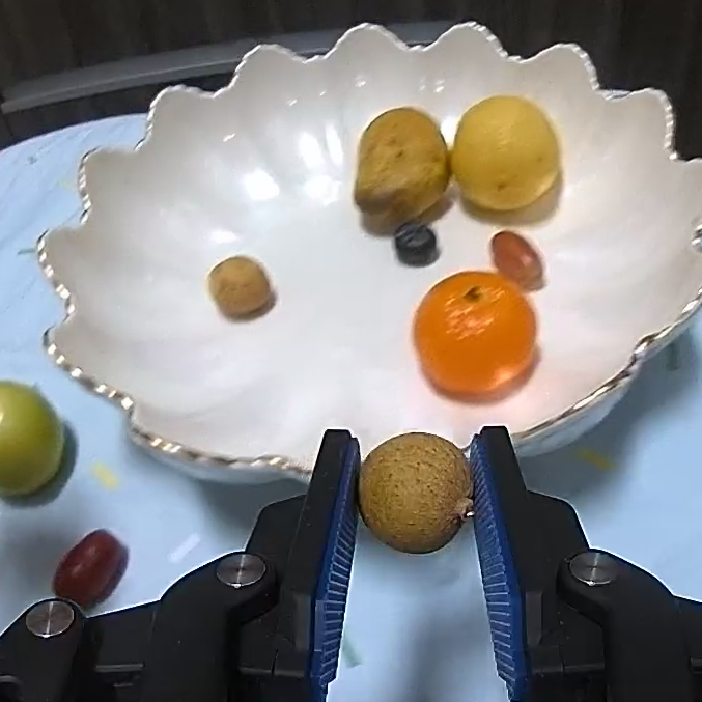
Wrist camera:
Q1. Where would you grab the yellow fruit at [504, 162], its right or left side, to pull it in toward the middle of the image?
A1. left

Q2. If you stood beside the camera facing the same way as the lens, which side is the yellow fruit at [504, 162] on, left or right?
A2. right

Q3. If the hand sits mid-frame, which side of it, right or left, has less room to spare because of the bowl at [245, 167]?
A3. left

